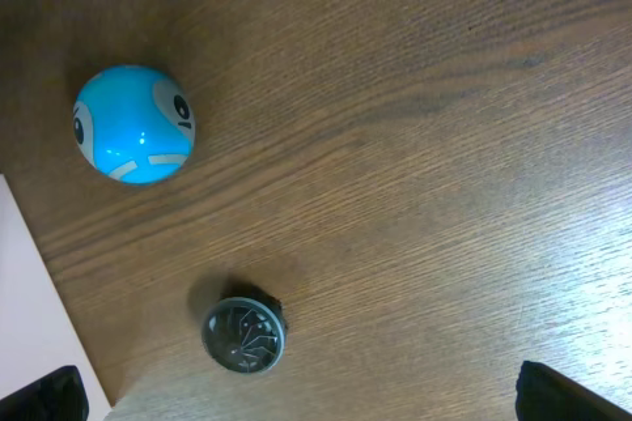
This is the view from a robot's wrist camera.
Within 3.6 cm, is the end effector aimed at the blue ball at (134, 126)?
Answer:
No.
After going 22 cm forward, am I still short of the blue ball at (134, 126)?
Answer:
No.
